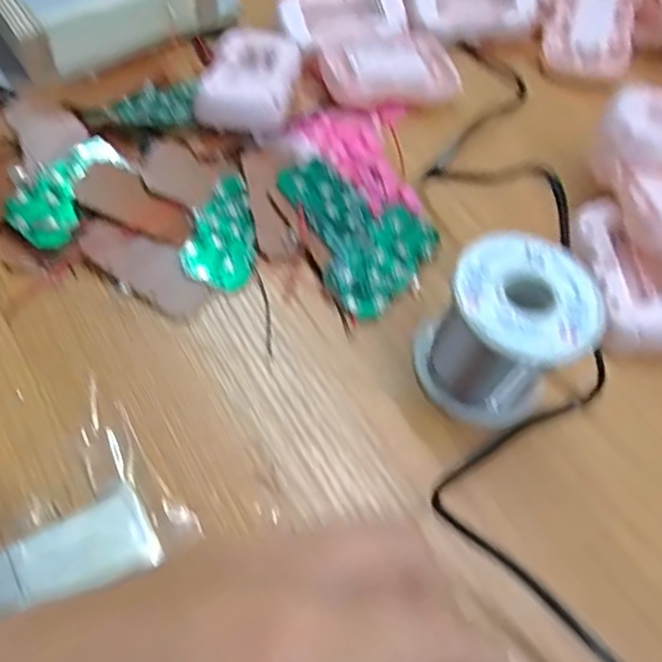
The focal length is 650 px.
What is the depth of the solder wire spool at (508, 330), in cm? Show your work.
Endpoints: (573, 256), (431, 400)
Real size ~ 9.2 cm
Size in pixels = sqrt((573 - 431)**2 + (400 - 256)**2) = 202 px
Distance = focal length * real size / size in pixels = 650 * 9.2 / 202 = 29.6 cm
